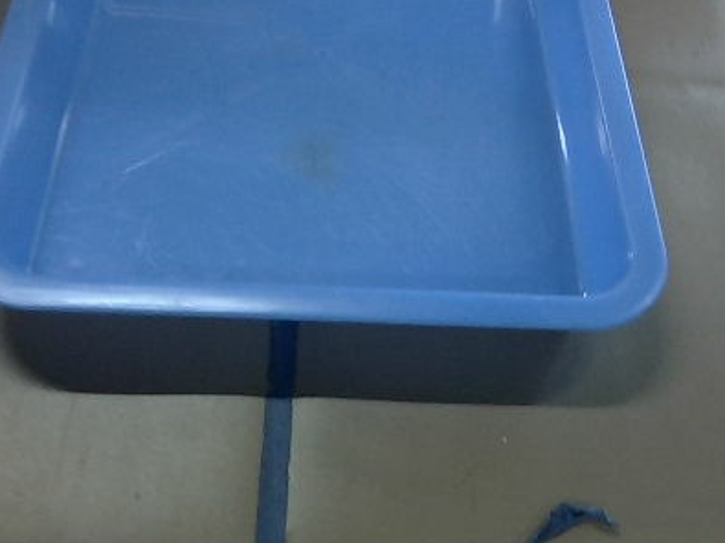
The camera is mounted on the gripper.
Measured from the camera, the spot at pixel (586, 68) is 387 millimetres away.
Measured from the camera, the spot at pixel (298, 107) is 396 millimetres away.
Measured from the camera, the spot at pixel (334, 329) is 329 millimetres away.
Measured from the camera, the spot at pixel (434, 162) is 381 millimetres away.
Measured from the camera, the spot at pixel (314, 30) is 426 millimetres away.
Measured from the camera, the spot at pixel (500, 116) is 400 millimetres away.
